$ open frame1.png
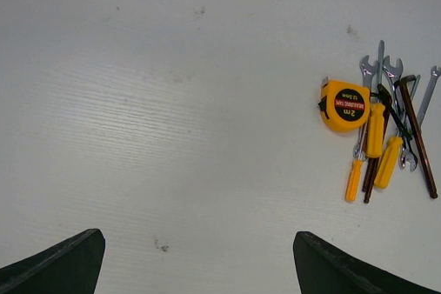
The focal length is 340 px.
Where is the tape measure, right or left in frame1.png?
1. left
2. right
2
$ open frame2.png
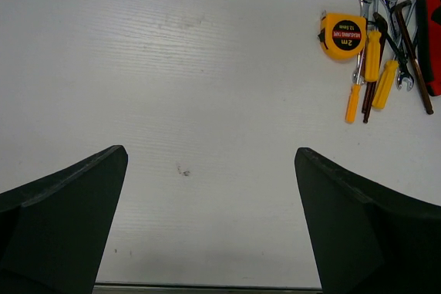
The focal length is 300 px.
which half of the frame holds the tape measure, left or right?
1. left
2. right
2
